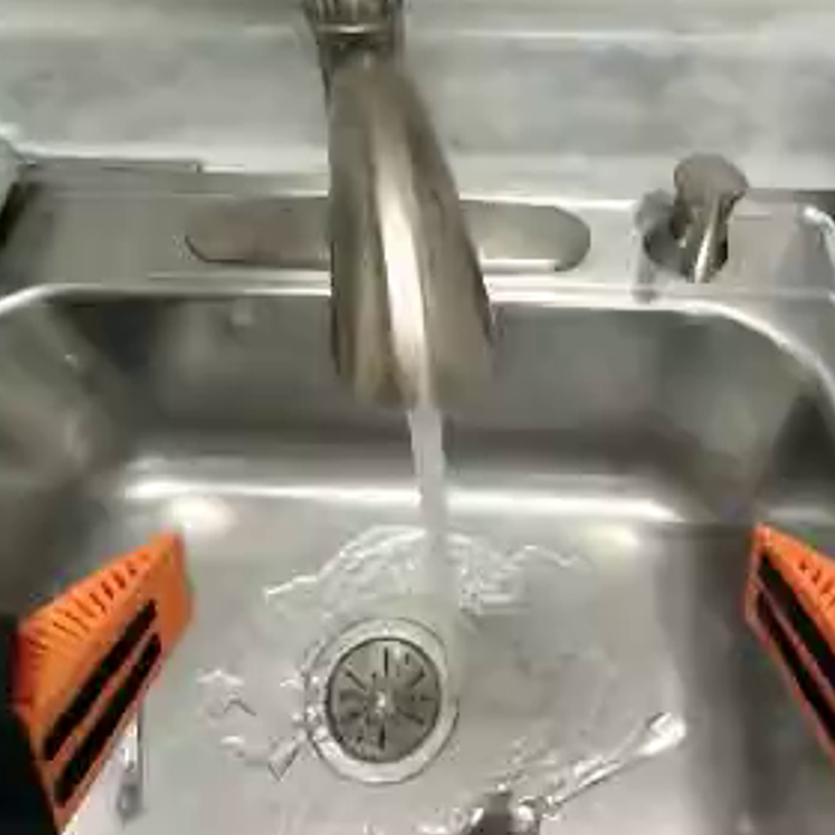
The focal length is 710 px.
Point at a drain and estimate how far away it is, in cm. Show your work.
Position in the image: (380, 690)
Edge pixels: (311, 700), (448, 700)
Size in pixels = 448 - 311 = 137 px
True size: about 9.7 cm
Distance from the camera = focal length * true size / size in pixels = 710 * 9.7 / 137 = 50.3 cm
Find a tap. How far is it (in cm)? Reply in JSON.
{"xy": [413, 326], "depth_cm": 20.1}
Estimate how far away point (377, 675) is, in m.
0.507
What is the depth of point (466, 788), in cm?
47.1
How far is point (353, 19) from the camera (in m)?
0.308
